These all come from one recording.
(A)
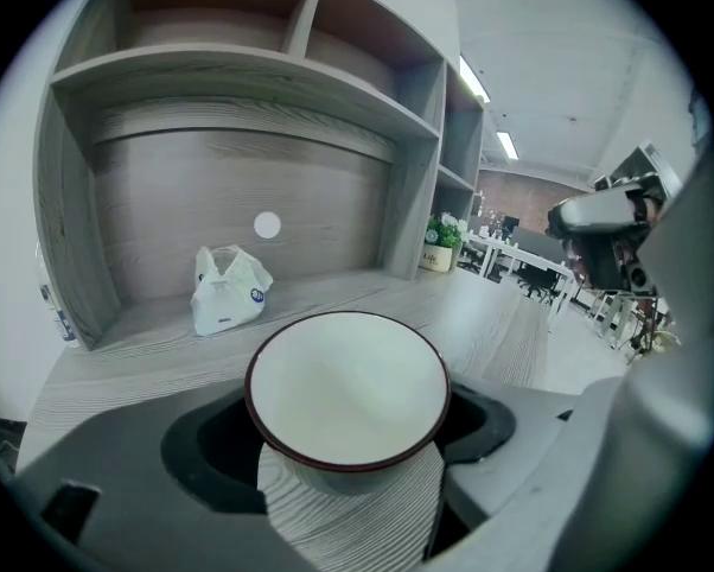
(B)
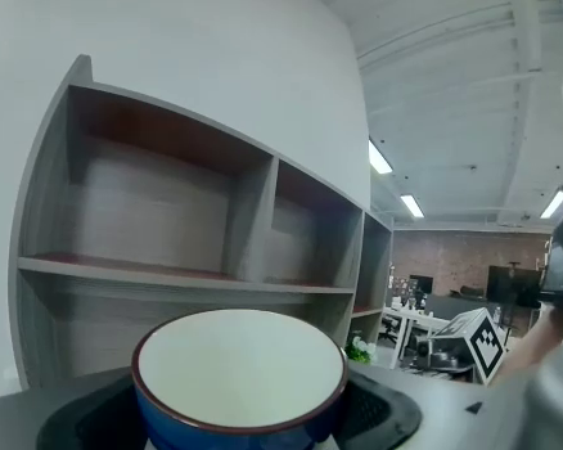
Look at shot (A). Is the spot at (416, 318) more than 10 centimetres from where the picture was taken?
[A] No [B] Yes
[B] Yes
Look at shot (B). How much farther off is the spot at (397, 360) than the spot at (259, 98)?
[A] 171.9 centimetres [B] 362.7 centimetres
[A] 171.9 centimetres
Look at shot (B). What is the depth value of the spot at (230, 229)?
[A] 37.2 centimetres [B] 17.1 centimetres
[A] 37.2 centimetres
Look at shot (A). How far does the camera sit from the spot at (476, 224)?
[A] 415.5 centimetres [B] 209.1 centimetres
[B] 209.1 centimetres
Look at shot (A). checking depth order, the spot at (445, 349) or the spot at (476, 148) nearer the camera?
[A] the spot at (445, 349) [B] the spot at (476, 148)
[A] the spot at (445, 349)
